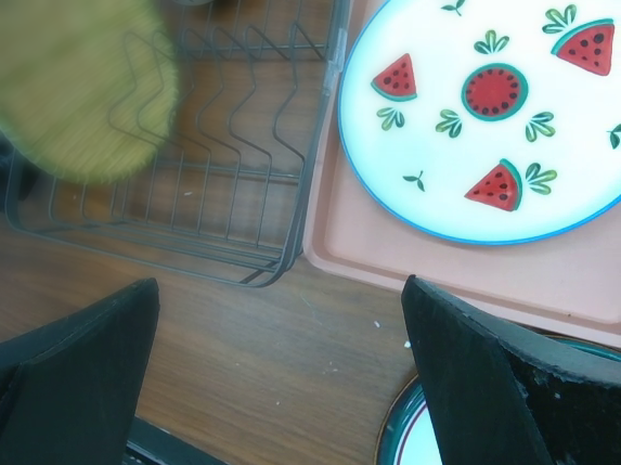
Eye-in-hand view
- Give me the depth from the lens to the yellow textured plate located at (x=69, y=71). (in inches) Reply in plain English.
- Approximately 13.2 inches.
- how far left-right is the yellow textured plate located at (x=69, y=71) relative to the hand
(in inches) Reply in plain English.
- It comes to 6.6 inches left.
